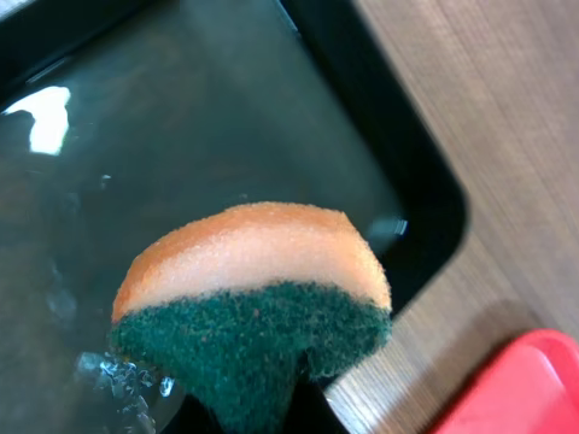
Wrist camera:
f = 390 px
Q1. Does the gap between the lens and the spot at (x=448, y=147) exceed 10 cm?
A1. Yes.

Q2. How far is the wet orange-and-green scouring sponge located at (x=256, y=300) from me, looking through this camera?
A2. Approx. 6.4 cm.

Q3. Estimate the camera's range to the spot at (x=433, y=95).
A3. Approx. 24.3 cm.

